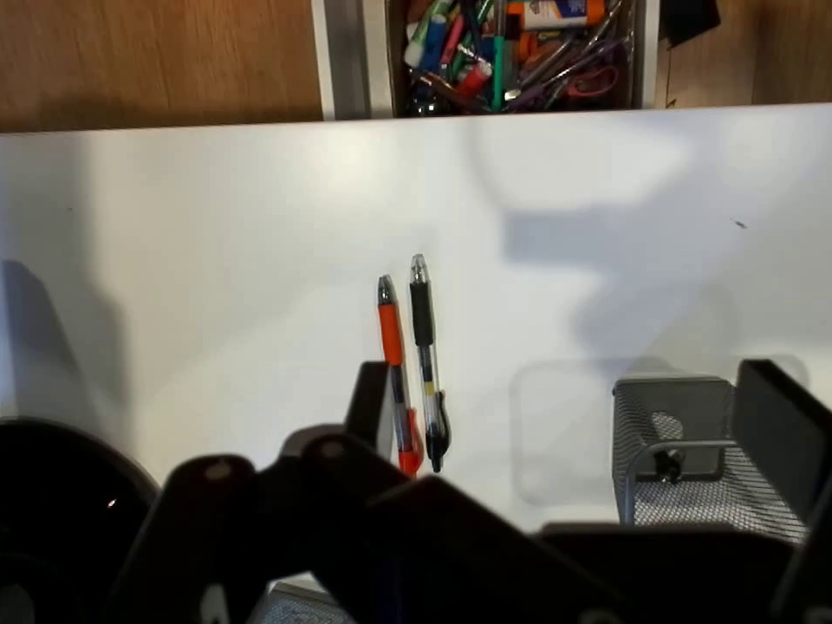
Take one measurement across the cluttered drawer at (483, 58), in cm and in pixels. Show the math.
True size ~ 29.3 cm
Edge pixels: (365, 58), (656, 58)
Apparent size = 656 - 365 = 291 px
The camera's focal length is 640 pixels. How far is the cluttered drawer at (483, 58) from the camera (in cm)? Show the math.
Distance = focal length * true size / apparent size = 640 * 29.3 / 291 = 64.4 cm
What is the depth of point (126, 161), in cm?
38.9
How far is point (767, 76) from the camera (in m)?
1.032
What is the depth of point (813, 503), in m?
0.126
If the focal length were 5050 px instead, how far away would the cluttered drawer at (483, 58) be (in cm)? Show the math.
Distance = focal length * true size / apparent size = 5050 * 29.3 / 291 = 508.5 cm
